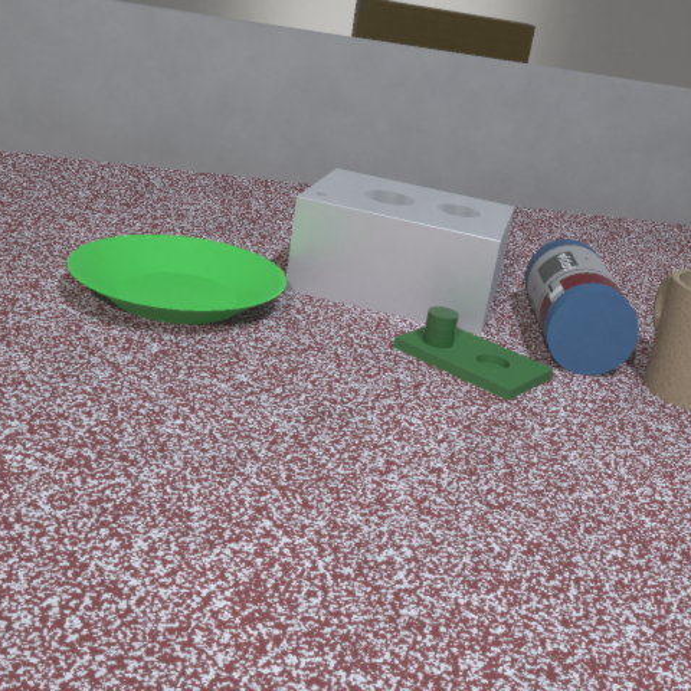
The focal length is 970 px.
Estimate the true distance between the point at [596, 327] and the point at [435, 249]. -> 5.1in
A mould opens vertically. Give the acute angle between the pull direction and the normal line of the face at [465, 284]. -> 90 degrees
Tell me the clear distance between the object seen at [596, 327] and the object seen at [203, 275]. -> 7.2in
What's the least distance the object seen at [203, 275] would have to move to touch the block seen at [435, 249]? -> 0.5in
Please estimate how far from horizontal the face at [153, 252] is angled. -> 33 degrees
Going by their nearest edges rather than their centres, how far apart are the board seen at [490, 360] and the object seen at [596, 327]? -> 0.5in
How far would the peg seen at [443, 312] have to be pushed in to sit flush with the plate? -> 0.9in
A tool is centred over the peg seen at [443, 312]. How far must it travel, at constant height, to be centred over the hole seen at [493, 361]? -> 1.7in
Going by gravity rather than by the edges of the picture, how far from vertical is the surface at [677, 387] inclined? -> 1 degree
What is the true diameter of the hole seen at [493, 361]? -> 0.9in
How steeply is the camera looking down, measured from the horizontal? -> 23 degrees
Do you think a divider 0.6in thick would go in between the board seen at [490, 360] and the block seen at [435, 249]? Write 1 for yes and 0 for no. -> 0
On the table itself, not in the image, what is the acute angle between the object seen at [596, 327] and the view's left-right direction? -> 88 degrees
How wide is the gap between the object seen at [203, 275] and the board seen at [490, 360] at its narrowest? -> 3.3in
